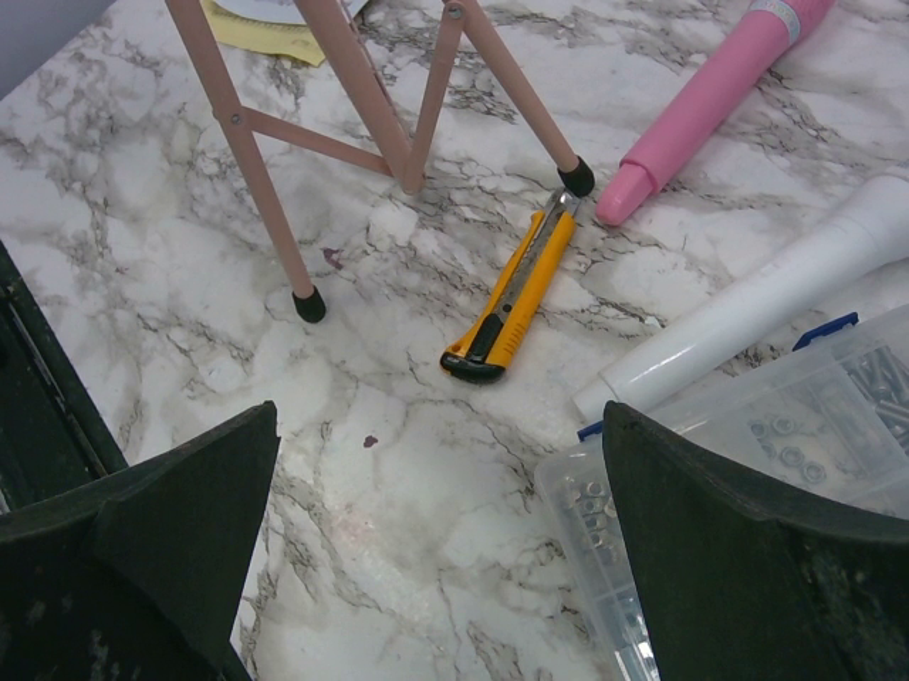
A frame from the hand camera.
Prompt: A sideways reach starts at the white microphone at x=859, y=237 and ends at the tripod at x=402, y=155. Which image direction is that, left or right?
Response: left

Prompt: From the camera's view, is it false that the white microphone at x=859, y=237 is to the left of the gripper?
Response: yes

